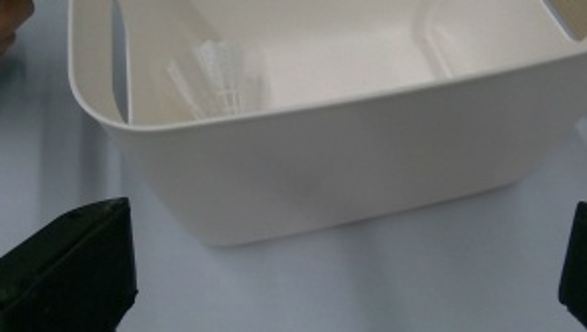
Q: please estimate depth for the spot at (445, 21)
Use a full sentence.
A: In this image, the depth of the spot at (445, 21) is roughly 14.2 inches.
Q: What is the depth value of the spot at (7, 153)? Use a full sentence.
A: The camera sees the spot at (7, 153) at a depth of 12.9 inches.
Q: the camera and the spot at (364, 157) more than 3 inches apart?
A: Yes.
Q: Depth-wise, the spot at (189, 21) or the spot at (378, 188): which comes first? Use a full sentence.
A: In the depth comparison of the spot at (189, 21) and the spot at (378, 188), the closer one is the spot at (378, 188).
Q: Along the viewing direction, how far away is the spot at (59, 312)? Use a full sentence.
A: Relative to the camera, the spot at (59, 312) sits at a depth of 2.5 inches.
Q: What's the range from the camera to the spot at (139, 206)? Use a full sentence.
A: Along the camera's viewing axis, the spot at (139, 206) is 12.0 inches out.
